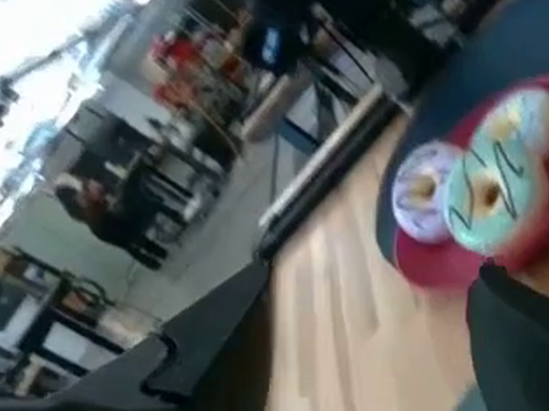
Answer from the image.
[request] Splitting the image down the middle, would the right piece hold less or more of the small green donut seen at <497, 188> than the left piece?
[reply] more
[request] Say someone nudges the pale lilac-iced donut seen at <427, 163> straight toward the middle of the picture. Would it slide left or right?
[reply] left
[request] Which side of the pale lilac-iced donut seen at <427, 163> would you tap to send it away from the middle of the picture, right or left?
[reply] left
